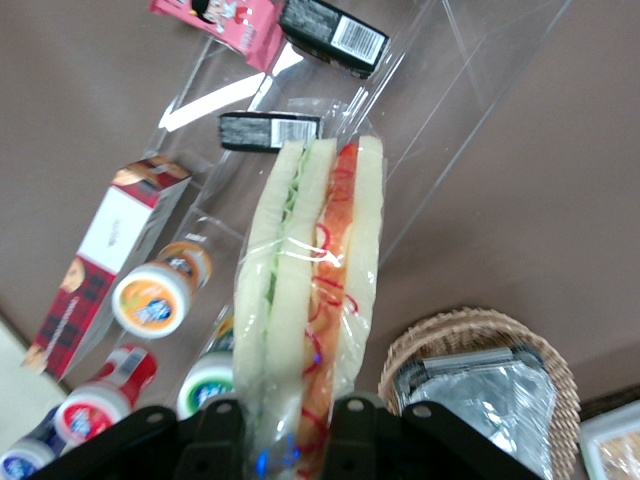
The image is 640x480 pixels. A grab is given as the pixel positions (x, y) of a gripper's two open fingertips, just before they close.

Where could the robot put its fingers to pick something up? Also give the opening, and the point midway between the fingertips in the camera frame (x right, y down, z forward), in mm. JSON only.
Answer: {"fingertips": [[88, 363], [117, 417]], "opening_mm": 61, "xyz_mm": [-204, 139, 352]}

